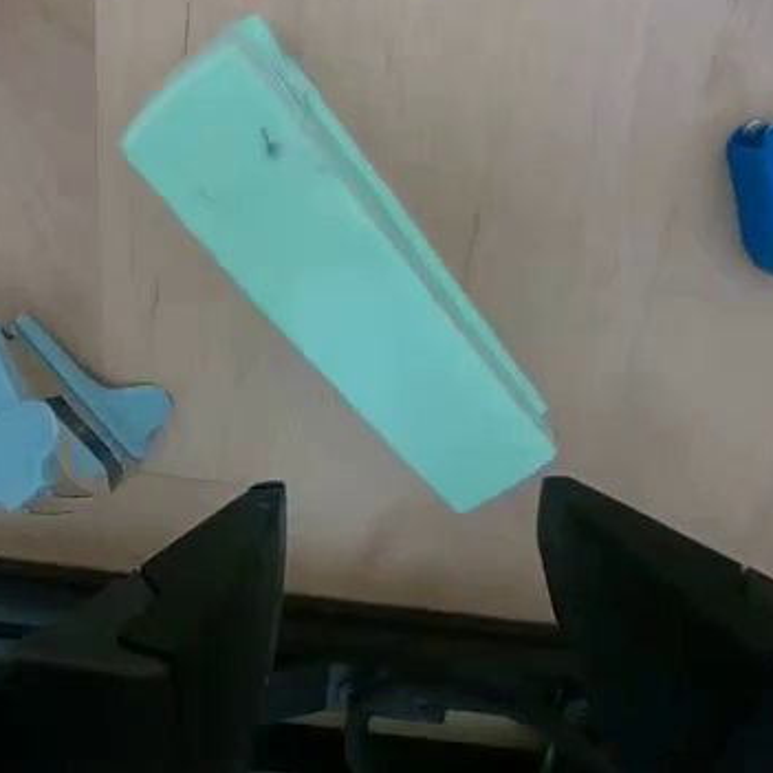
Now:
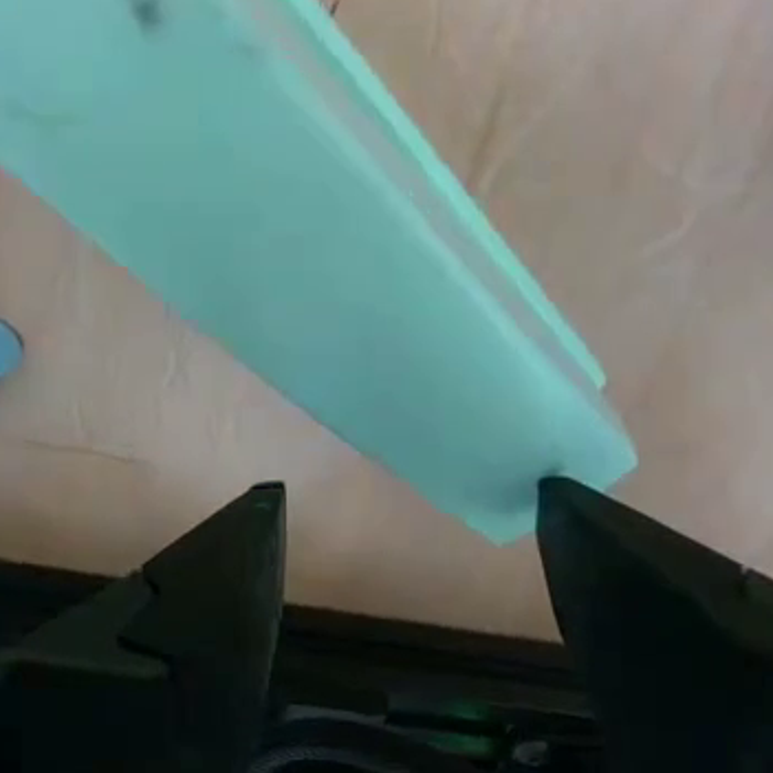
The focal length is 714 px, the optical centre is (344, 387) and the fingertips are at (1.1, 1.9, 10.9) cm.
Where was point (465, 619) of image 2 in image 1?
[518, 612]
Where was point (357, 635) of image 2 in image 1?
[424, 623]
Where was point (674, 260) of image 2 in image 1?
[622, 298]
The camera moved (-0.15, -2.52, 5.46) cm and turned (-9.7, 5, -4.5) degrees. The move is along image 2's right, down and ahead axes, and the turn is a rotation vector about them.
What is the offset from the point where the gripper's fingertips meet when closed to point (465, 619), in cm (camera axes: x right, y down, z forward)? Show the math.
Same point in image 1: (518, 612)
Lens distortion: small
Without the rotation = (518, 612) rotated by (9.7, -5, 4.5) degrees = (435, 492)
Parallax in y = 492 - 619 = -127 px
Pixels from centre = 492 - 387 = 105 px
Depth = (focal length * move down - pixels from centre * move ahead) / parallax = (714 * (-2.52) - 105 * 5.46) / (-127) = (-1799.28 - 573.3) / (-127) = -2372.58 / (-127) = 18.7 cm
Right of the camera = (x - centre x) * depth / focal length = (465 - 344) * 18.7 / 714 = 3.2 cm
Down from the camera = (y - centre y) * depth / focal length = (619 - 387) * 18.7 / 714 = 6.1 cm
Offset = (right, down, depth) - fingertips = (3.2, 6.1, 18.7) - (1.1, 1.9, 10.9) = (2.1, 4.2, 7.8) cm
Would closing now pinch that exact spot? no
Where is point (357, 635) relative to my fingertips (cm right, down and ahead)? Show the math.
Same point in image 1: (424, 623)
Lens distortion: small
Without the rotation = (424, 623) rotated by (9.7, -5, 4.5) degrees = (346, 497)
Parallax in y = 497 - 635 = -138 px
Pixels from centre = 497 - 387 = 110 px
Depth = (focal length * move down - pixels from centre * move ahead) / parallax = (714 * (-2.52) - 110 * 5.46) / (-138) = (-1799.28 - 600.6) / (-138) = -2399.88 / (-138) = 17.4 cm
Right of the camera = (x - centre x) * depth / focal length = (357 - 344) * 17.4 / 714 = 0.3 cm
Down from the camera = (y - centre y) * depth / focal length = (635 - 387) * 17.4 / 714 = 6.0 cm
Offset = (right, down, depth) - fingertips = (0.3, 6.0, 17.4) - (1.1, 1.9, 10.9) = (-0.8, 4.1, 6.5) cm
Would closing now pinch that exact spot? no
